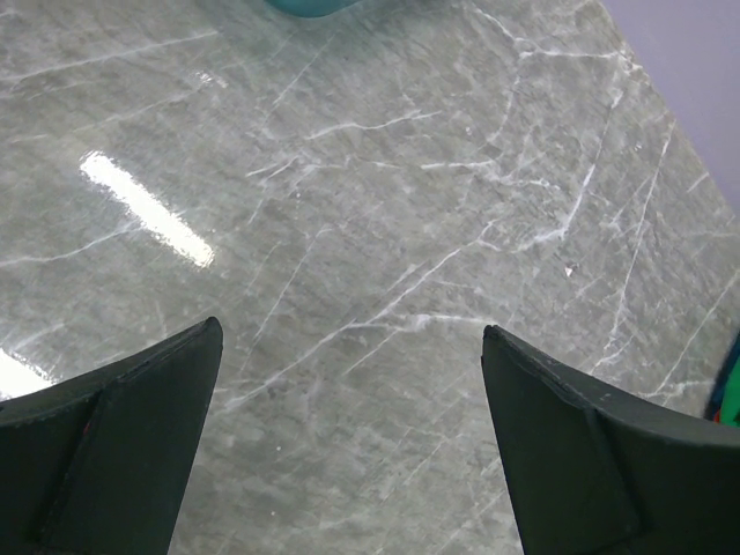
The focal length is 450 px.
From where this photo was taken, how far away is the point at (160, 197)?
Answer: 292 mm
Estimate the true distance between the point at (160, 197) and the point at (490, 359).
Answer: 243 mm
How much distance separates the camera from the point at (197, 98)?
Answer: 306 mm
